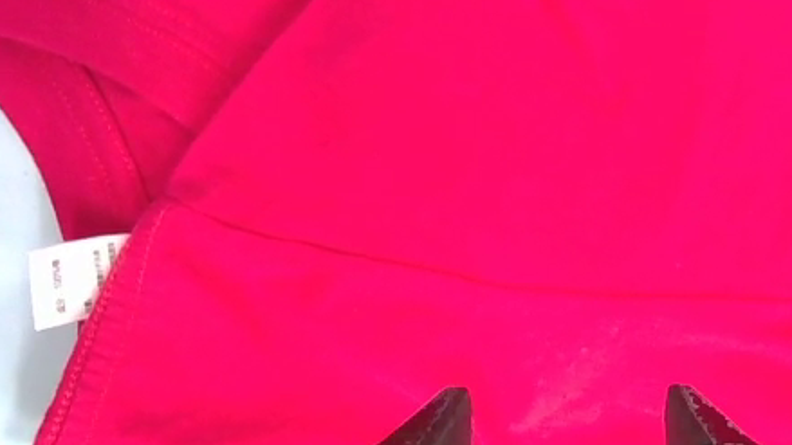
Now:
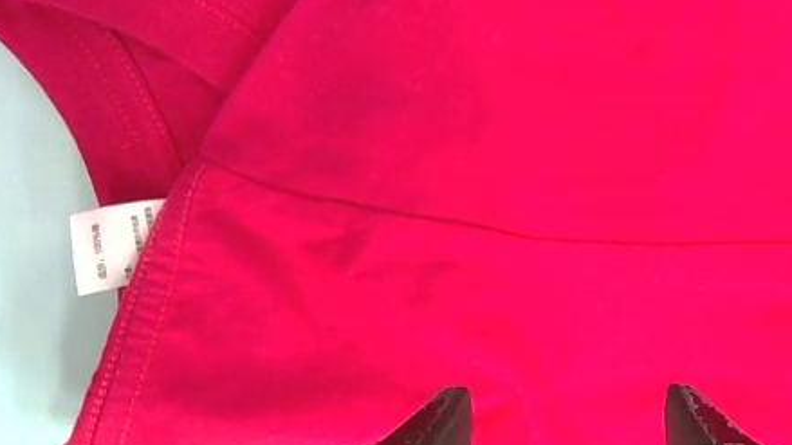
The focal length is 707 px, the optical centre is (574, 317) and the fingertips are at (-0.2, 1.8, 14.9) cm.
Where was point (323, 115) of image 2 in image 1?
[291, 158]
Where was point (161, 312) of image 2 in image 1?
[119, 348]
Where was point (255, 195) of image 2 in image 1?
[219, 234]
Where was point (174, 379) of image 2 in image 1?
[130, 414]
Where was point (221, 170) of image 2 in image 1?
[185, 209]
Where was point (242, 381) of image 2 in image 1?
[200, 416]
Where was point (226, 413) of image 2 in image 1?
out of view
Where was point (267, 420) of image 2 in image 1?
out of view
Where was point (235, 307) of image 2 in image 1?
[194, 344]
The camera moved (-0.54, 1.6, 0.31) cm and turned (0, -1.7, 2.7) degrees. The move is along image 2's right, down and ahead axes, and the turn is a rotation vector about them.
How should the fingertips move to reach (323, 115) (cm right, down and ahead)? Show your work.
Same point in image 1: (291, 158)
Lens distortion: small
With the camera's turn undone = (291, 158) rotated by (0, 1.7, -2.7) degrees = (308, 173)
Disparity in y = 173 - 115 = 58 px
Pixels from centre = 173 - 317 = -144 px
Depth = (focal length * move down - pixels from centre * move ahead) / disparity = (707 * 1.6 - (-144) * 0.31) / 58 = (1131.2 - (-44.64)) / 58 = 1175.84 / 58 = 20.3 cm
Right of the camera = (x - centre x) * depth / focal length = (323 - 574) * 20.3 / 707 = -7.2 cm
Down from the camera = (y - centre y) * depth / focal length = (115 - 317) * 20.3 / 707 = -5.8 cm
Offset = (right, down, depth) - fingertips = (-7.2, -5.8, 20.3) - (-0.2, 1.8, 14.9) = (-7.0, -7.6, 5.4) cm
Between the fingers? no
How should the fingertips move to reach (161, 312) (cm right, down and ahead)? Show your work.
Same point in image 1: (119, 348)
Lens distortion: small
With the camera's turn undone = (119, 348) rotated by (0, 1.7, -2.7) degrees = (150, 368)
Disparity in y = 368 - 312 = 56 px
Pixels from centre = 368 - 317 = 51 px
Depth = (focal length * move down - pixels from centre * move ahead) / disparity = (707 * 1.6 - 51 * 0.31) / 56 = (1131.2 - 15.81) / 56 = 1115.39 / 56 = 19.9 cm
Right of the camera = (x - centre x) * depth / focal length = (161 - 574) * 19.9 / 707 = -11.6 cm
Down from the camera = (y - centre y) * depth / focal length = (312 - 317) * 19.9 / 707 = -0.1 cm
Offset = (right, down, depth) - fingertips = (-11.6, -0.1, 19.9) - (-0.2, 1.8, 14.9) = (-11.4, -1.9, 5.0) cm
Between the fingers? no
